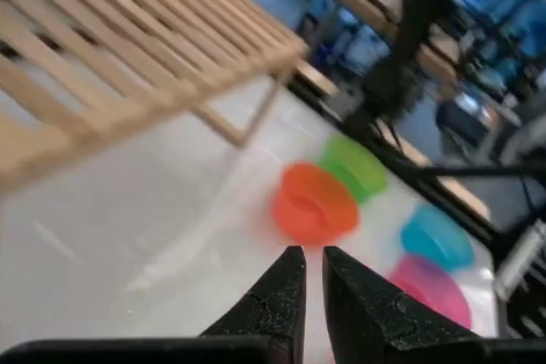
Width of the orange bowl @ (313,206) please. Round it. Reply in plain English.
It's about 0.11 meters across.
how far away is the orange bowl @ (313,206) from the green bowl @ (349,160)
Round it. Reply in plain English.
I get 0.14 meters.
